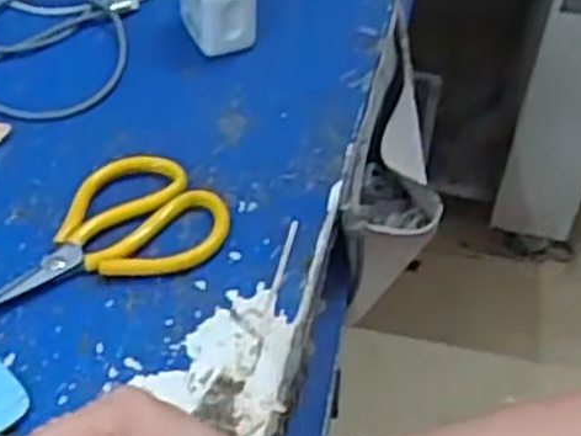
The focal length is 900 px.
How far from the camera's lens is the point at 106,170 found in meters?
0.59

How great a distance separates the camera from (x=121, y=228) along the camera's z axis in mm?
568

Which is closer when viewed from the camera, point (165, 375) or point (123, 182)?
point (165, 375)

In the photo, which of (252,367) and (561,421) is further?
(252,367)

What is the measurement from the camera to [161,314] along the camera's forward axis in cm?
52.2

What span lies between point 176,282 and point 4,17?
1.064 ft

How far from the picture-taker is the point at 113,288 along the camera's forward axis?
1.751 ft

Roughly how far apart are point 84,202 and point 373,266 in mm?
275

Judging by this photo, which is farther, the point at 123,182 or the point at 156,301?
the point at 123,182

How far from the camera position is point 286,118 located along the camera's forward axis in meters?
0.66

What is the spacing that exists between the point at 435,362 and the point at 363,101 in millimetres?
762

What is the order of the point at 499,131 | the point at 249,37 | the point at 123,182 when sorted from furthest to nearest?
the point at 499,131, the point at 249,37, the point at 123,182

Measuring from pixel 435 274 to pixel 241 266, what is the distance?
36.04 inches

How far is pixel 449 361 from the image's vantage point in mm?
1387

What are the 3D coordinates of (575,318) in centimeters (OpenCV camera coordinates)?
(45.2, 16.4, 151.5)

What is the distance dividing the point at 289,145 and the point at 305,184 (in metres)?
0.04

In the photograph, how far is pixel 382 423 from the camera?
4.364 feet

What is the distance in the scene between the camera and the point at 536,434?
368mm

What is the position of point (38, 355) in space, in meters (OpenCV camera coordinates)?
(-0.142, 0.077, 0.496)

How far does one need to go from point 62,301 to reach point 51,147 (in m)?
0.14

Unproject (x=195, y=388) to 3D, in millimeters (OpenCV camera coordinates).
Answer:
(-52, 93, 488)

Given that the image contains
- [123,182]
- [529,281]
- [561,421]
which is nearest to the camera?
[561,421]

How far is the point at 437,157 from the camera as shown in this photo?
1.56 m
